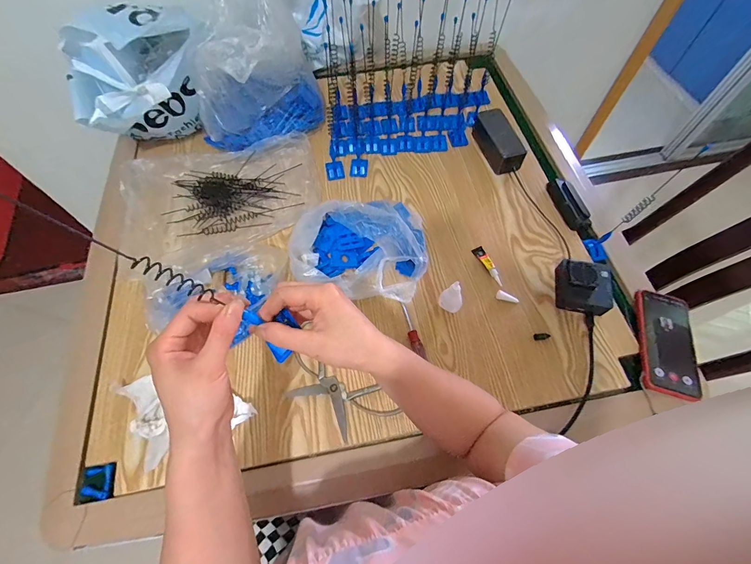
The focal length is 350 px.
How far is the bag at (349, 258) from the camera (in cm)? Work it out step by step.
Edges: (288, 252), (427, 252)
Real size across the line of sight ≈ 22.7 cm
Size in pixels = 427 - 288 = 139 px
Depth = focal length * real size / size in pixels = 350 * 22.7 / 139 = 57.2 cm
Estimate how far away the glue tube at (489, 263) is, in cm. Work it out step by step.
Edges: (475, 248), (502, 285)
Real size across the line of sight ≈ 7.8 cm
Size in pixels = sqrt((502 - 475)^2 + (285 - 248)^2) = 46 px
Depth = focal length * real size / size in pixels = 350 * 7.8 / 46 = 59.3 cm
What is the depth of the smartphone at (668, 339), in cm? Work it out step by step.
Edges: (660, 293), (673, 397)
Real size across the line of sight ≈ 15.6 cm
Size in pixels = sqrt((673 - 660)^2 + (397 - 293)^2) = 105 px
Depth = focal length * real size / size in pixels = 350 * 15.6 / 105 = 52.0 cm
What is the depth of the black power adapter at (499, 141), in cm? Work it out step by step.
Edges: (480, 111), (516, 171)
Real size across the line of sight ≈ 13.5 cm
Size in pixels = sqrt((516 - 480)^2 + (171 - 111)^2) = 70 px
Depth = focal length * real size / size in pixels = 350 * 13.5 / 70 = 67.5 cm
